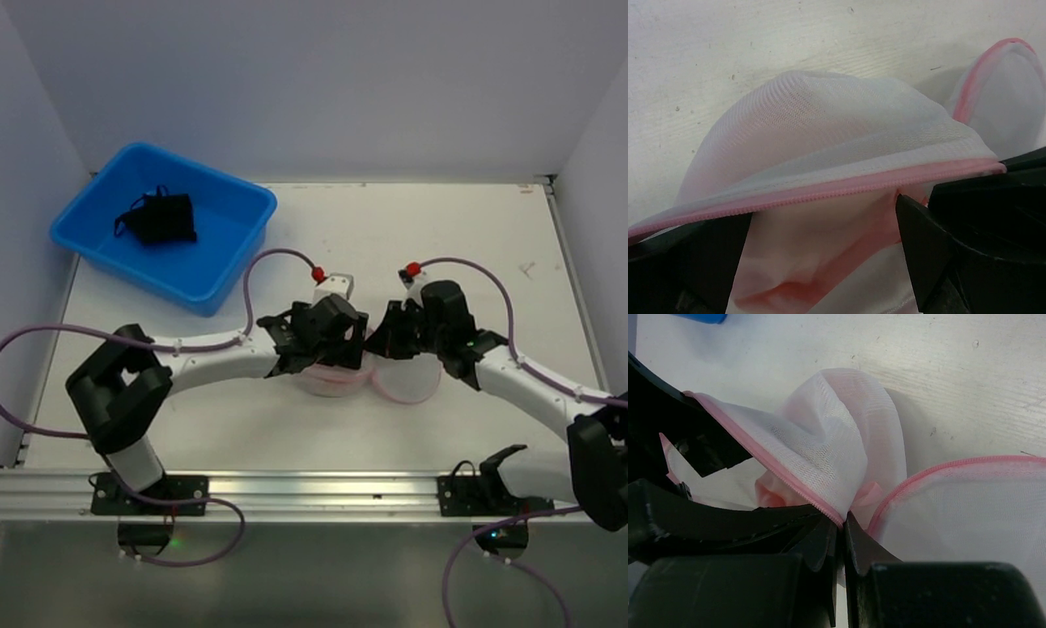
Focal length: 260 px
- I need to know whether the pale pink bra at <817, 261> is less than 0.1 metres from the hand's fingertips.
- Yes.
